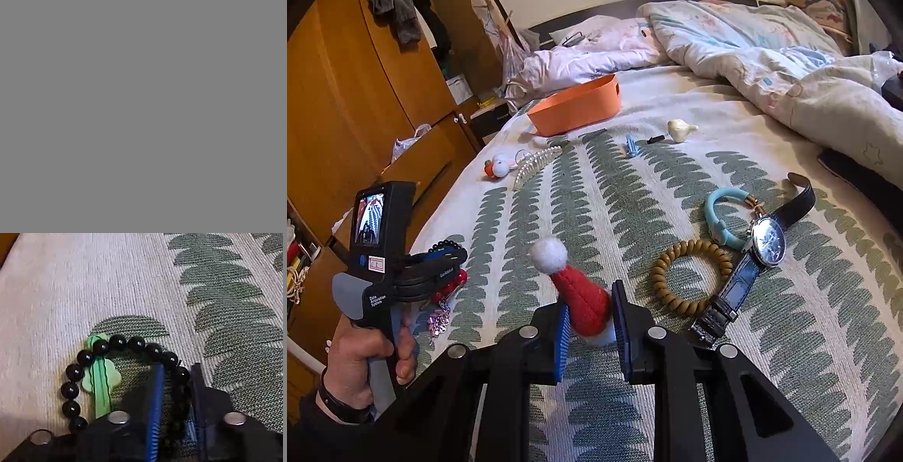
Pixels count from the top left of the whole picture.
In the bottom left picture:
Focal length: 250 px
Could you estimate how far the spot at pixel column 275, row 426 is from the camera in centimeters? 9.9 centimeters from the camera.
the depth at the spot at pixel column 249, row 402 in centimeters? Estimated at 10.8 centimeters.
Is the green clip at column 102, row 383 further away from the camera than the spot at pixel column 181, row 260? (Y/N) N
how far away is the spot at pixel column 145, row 277 from the camera in this shot
Report lengths in centimeters. Close to 15.6 centimeters.
So how far away from us is the spot at pixel column 266, row 396 in this picture in centimeters? About 10.6 centimeters from the camera.
What depth does the camera see the spot at pixel column 249, row 317 at in centimeters? Close to 12.7 centimeters.
Guess how far the spot at pixel column 140, row 402 is from the lens. Report lengths in centimeters. About 9.0 centimeters.
The green clip at column 102, row 383 from the spot at pixel column 266, row 396, distance in centimeters? Looks like 7.9 centimeters.
